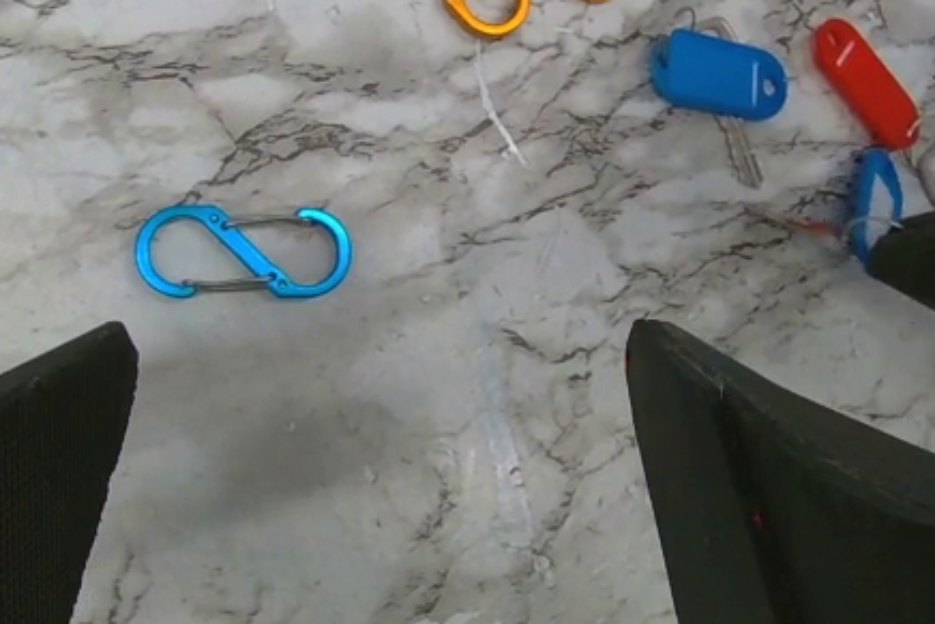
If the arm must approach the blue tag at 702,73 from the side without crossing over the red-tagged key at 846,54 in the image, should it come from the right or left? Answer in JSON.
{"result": "left"}
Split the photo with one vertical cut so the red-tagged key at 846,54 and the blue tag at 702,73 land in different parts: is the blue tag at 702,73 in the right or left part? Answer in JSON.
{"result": "left"}
